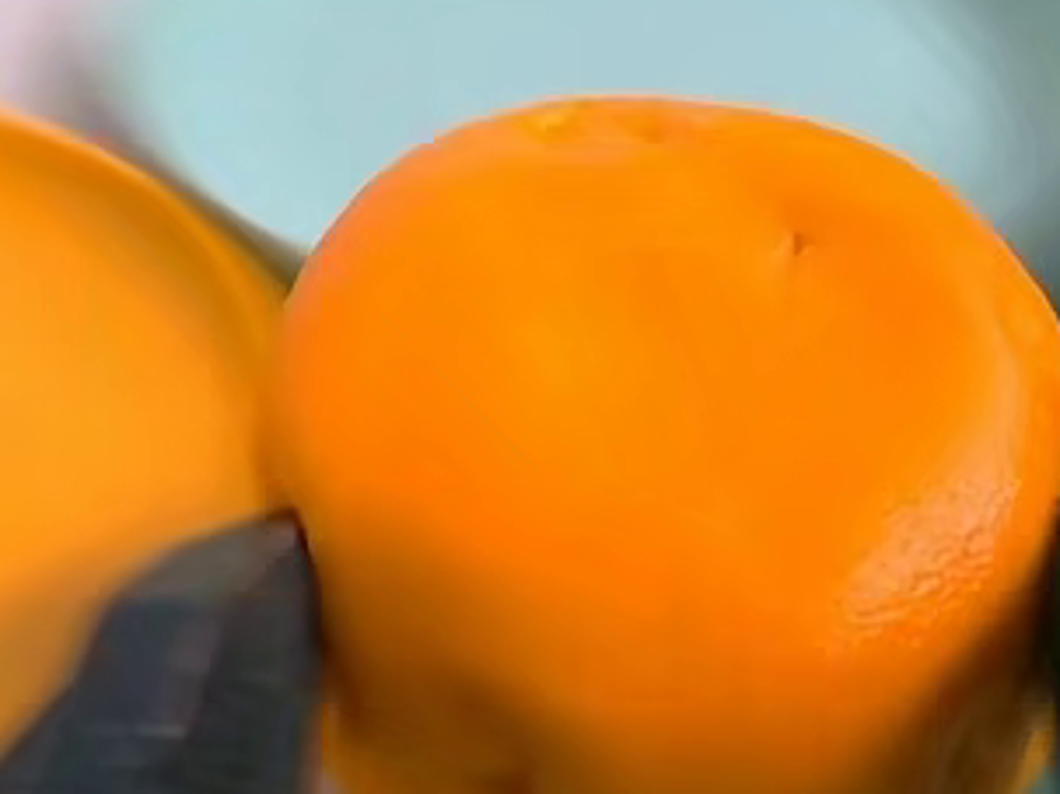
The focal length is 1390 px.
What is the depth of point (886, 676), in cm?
8.9
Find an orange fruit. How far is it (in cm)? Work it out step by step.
Pixel: (666, 515)
Edge pixels: (306, 529), (1051, 529)
Size in the image = 1051 - 306 = 745 px
True size: about 5.2 cm
Distance from the camera = focal length * true size / size in the image = 1390 * 5.2 / 745 = 9.7 cm
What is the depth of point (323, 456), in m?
0.098
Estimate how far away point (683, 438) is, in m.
0.092
